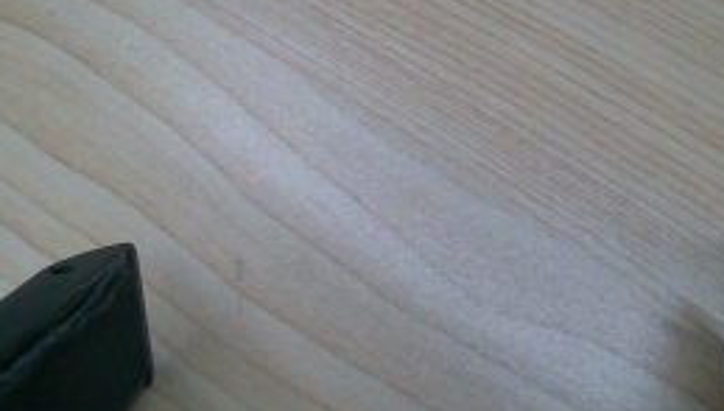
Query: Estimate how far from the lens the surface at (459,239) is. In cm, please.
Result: about 10.6 cm
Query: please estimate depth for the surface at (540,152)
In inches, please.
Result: about 4.5 in
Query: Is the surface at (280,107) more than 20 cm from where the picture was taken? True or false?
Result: false
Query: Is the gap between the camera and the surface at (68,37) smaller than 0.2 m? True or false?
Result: true
